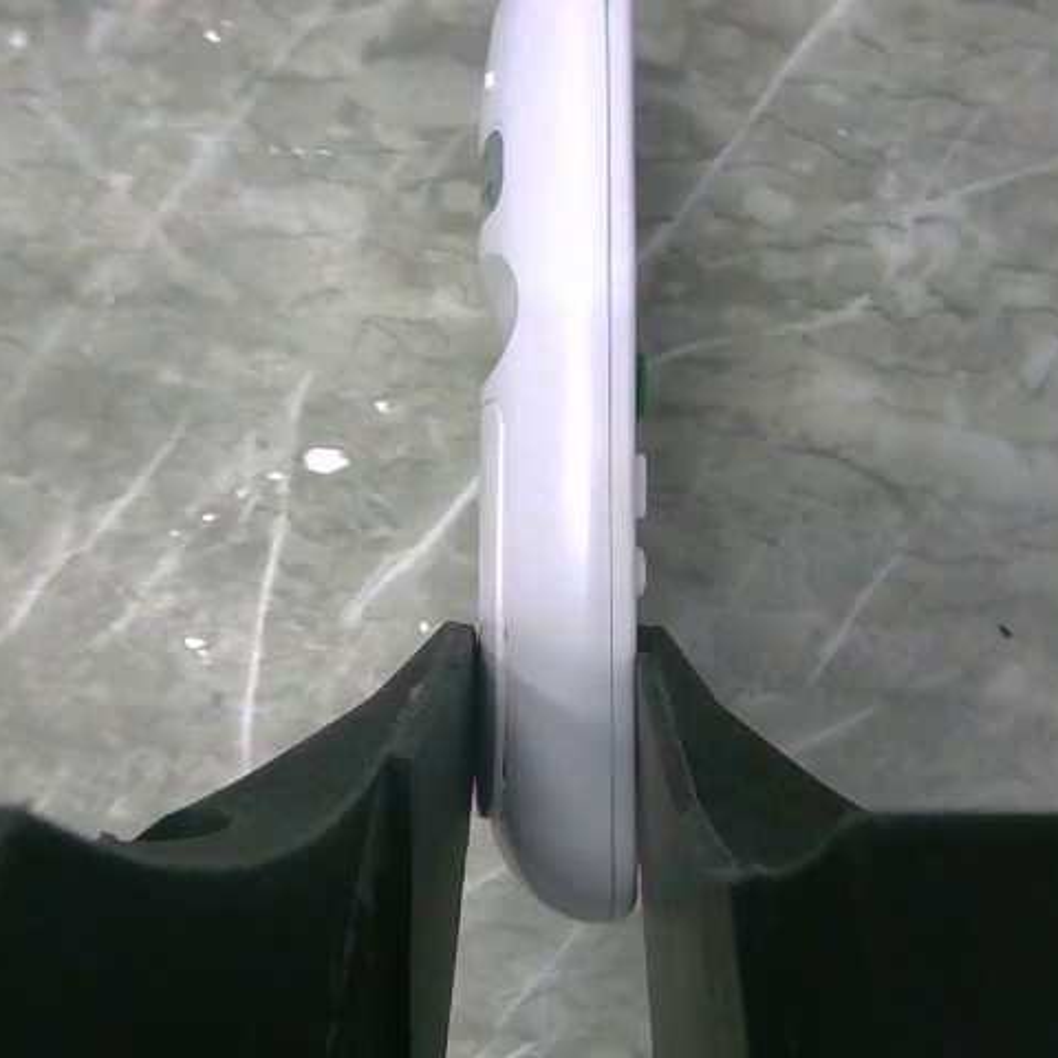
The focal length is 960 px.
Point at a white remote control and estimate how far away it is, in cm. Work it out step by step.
Position in the image: (563, 441)
Edge pixels: (480, 459), (641, 460)
Size in the image = sqrt((641 - 480)^2 + (460 - 459)^2) = 161 px
Actual size: about 2.2 cm
Distance from the camera = focal length * actual size / size in the image = 960 * 2.2 / 161 = 13.1 cm
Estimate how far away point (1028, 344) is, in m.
0.18
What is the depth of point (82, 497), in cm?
18.8
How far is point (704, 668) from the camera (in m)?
0.19
